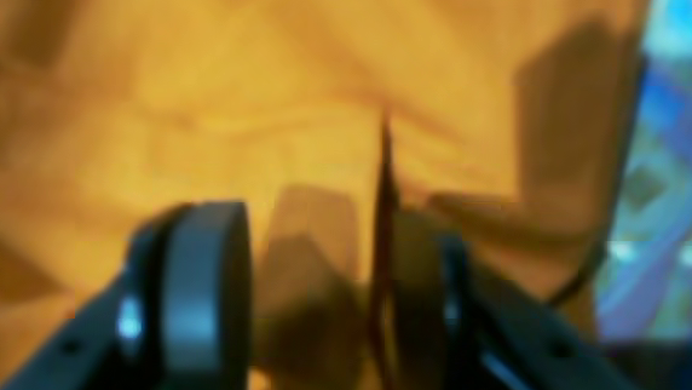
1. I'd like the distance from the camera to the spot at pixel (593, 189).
Close to 13.6 centimeters.
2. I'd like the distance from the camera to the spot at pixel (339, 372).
Close to 13.4 centimeters.
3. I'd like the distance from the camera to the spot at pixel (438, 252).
Close to 9.4 centimeters.
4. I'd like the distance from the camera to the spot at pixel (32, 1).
Close to 16.3 centimeters.
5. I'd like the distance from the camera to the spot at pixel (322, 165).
Close to 14.2 centimeters.
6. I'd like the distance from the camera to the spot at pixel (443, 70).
Close to 14.0 centimeters.
